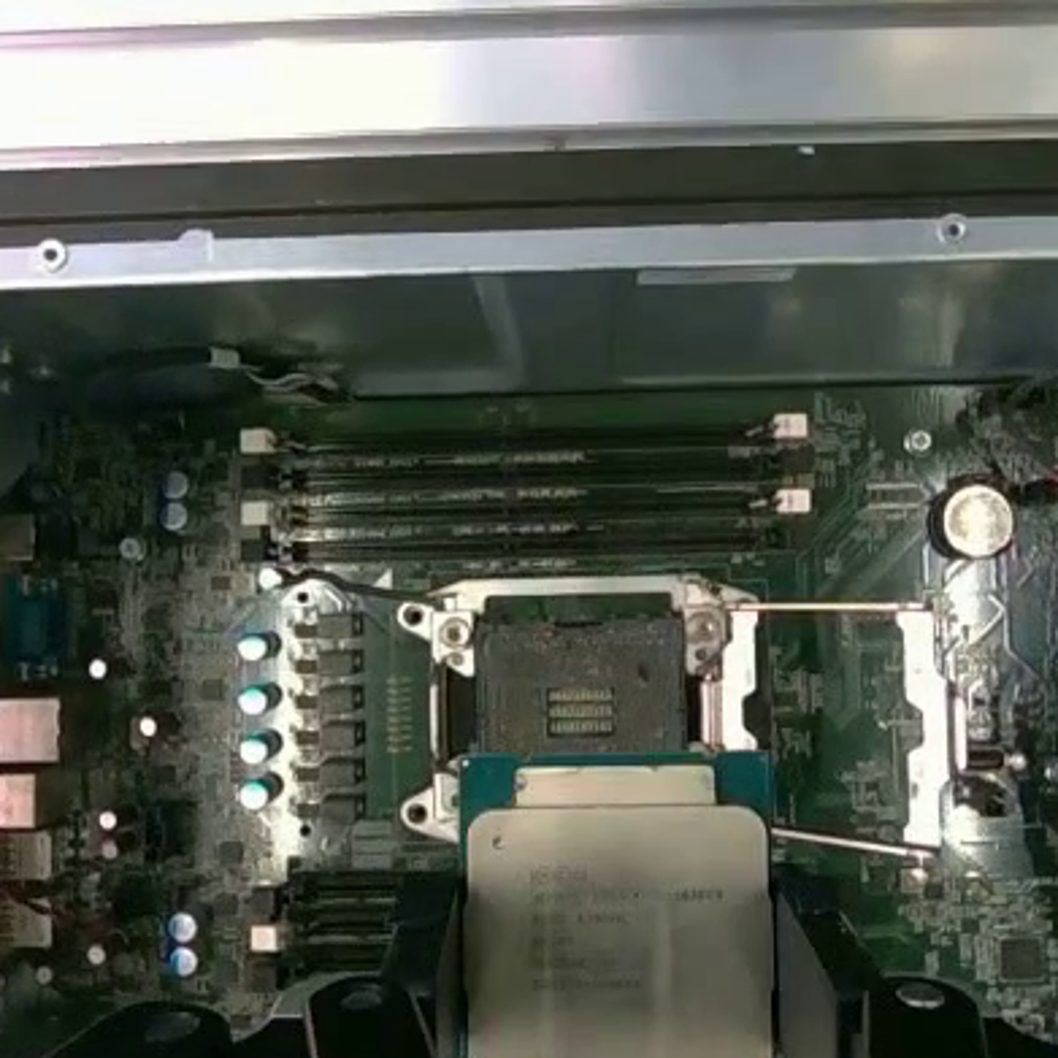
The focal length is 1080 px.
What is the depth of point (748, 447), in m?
0.306
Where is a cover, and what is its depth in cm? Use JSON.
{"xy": [934, 723], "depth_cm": 30.2}
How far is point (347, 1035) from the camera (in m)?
0.104
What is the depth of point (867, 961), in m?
0.122
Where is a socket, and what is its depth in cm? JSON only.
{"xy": [577, 704], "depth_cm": 30.2}
